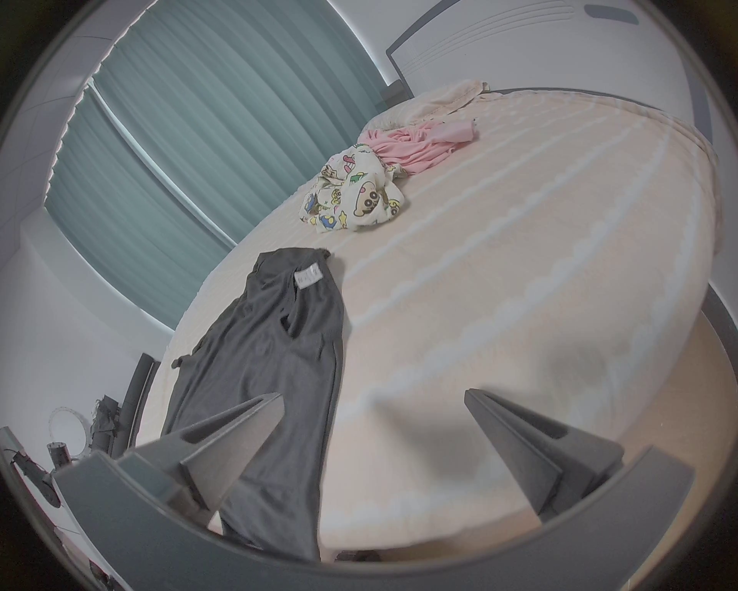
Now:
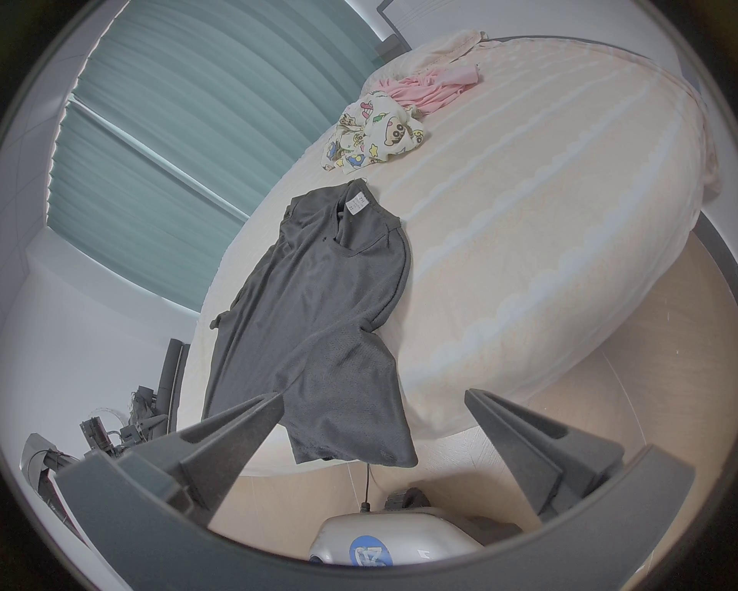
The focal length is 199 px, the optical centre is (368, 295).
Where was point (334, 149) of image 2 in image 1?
[312, 202]
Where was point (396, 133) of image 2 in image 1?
[368, 202]
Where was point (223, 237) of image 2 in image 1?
[208, 260]
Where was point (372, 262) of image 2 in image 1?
[313, 371]
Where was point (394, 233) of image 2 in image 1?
[339, 343]
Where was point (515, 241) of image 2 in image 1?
hidden
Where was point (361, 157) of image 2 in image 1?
[333, 220]
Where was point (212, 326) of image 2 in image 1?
[174, 365]
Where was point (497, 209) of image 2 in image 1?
[462, 342]
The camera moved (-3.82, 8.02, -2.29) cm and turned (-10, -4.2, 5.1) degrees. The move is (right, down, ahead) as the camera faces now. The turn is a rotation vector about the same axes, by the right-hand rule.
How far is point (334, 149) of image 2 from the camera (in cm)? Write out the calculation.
Match in image 1: (312, 202)
Lens distortion: too large to triangulate
Depth by eye: about 41.8 cm
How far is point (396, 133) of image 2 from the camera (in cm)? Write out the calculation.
Match in image 1: (368, 202)
Lens distortion: too large to triangulate
Depth by eye: about 25.7 cm
